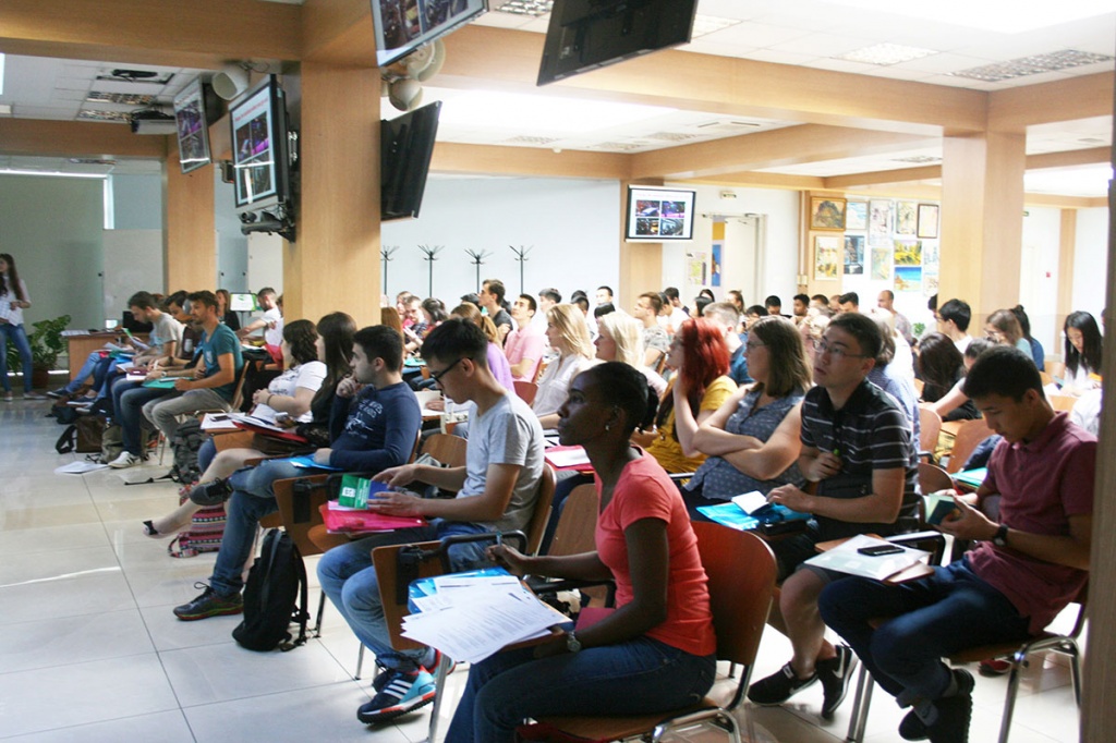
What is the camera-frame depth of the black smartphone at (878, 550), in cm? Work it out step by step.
Opposite edges: (858, 552), (903, 548)
True size parallel to the image plane ≈ 12.4 cm
Size in pixels = sqrt((903 - 858)^2 + (552 - 548)^2) = 45 px
Focal length ≈ 980 px
Depth = focal length * true size / size in pixels = 980 * 12.4 / 45 = 270.0 cm
